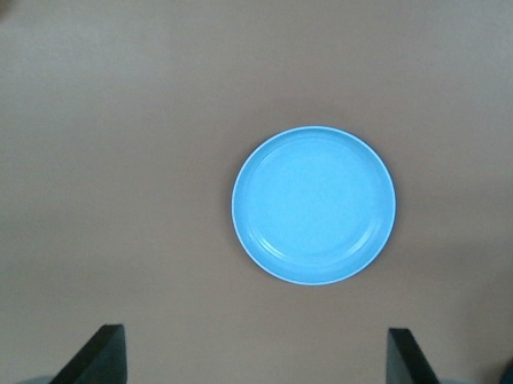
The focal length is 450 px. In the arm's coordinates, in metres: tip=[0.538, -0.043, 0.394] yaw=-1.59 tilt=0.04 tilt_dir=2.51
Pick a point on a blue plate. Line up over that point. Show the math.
Blue plate: pixel (313, 204)
Spot straight below the gripper: (285, 178)
Gap right in the picture ≈ 0.036 m
Gap up in the picture ≈ -0.033 m
Picture right, in the arm's axes = (cos(yaw), sin(yaw)) = (cos(-1.59), sin(-1.59)) = (-0.019, -1.000)
Picture up, in the arm's axes = (-sin(yaw), cos(yaw)) = (1.000, -0.019)
Move = gap right × picture right + gap up × picture up = 0.036 × (-0.019, -1.000) + (-0.033) × (1.000, -0.019) = (-0.034, -0.035) m
Goal = tip + move = (0.538, -0.043) + (-0.034, -0.035) = (0.504, -0.078) m
Distance to move = √((-0.034)² + (-0.035)²) = 0.049 m
Already lined up (within 0.02 m)? 0.049 ≥ 0.02, so no
